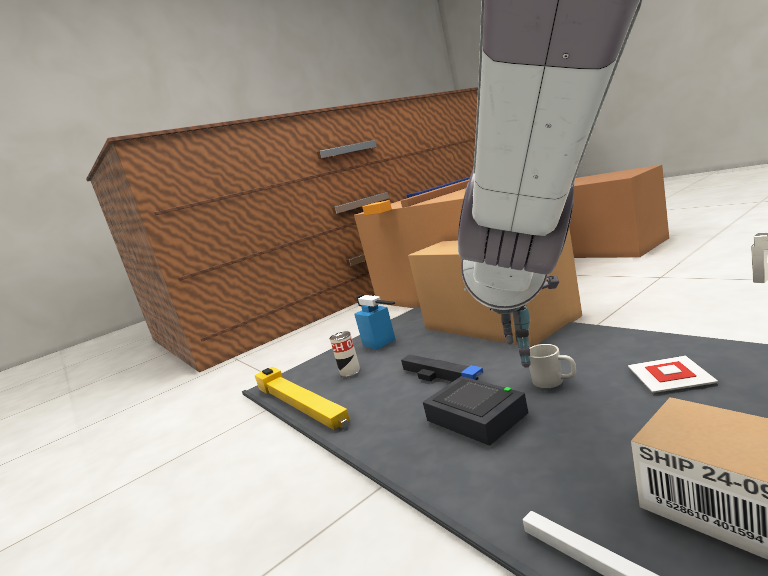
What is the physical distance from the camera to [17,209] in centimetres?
292.5

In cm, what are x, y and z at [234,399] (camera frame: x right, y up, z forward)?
(-50.6, -37.7, 154.2)

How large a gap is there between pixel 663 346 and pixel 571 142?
1033mm

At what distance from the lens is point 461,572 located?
689 millimetres

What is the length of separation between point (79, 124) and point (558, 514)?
3.650 metres

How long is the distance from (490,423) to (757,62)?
3.737 m

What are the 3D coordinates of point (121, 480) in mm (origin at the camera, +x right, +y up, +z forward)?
(-695, -509, 1205)

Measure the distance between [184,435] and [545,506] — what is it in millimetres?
1067

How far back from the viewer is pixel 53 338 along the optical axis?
3.068 metres

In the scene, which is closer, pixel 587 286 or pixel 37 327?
pixel 587 286

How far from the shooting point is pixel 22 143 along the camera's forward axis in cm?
292.5

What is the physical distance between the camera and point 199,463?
1.191 metres

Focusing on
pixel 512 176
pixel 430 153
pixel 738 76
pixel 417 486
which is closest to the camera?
pixel 512 176

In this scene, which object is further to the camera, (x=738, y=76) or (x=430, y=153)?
(x=738, y=76)

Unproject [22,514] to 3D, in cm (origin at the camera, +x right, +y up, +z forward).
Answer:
(-92.3, -57.8, 116.3)

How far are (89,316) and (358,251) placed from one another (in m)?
2.134

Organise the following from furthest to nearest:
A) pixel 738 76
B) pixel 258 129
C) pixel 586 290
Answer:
1. pixel 738 76
2. pixel 258 129
3. pixel 586 290

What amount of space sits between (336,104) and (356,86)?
313 millimetres

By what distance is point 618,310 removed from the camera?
4.818ft

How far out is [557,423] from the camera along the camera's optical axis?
96.4 cm

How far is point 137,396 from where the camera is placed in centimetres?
181.3

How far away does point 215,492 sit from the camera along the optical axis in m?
1.047
